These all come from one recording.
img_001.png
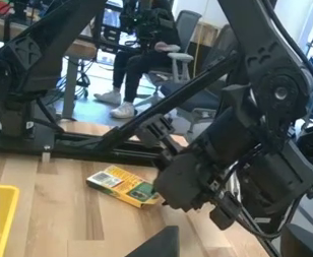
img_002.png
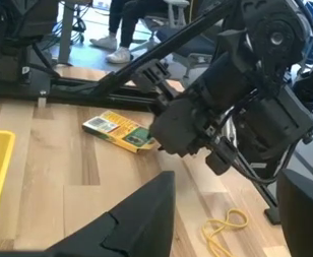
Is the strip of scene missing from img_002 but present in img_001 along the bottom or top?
top

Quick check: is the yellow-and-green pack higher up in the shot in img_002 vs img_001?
yes

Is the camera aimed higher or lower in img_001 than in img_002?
higher

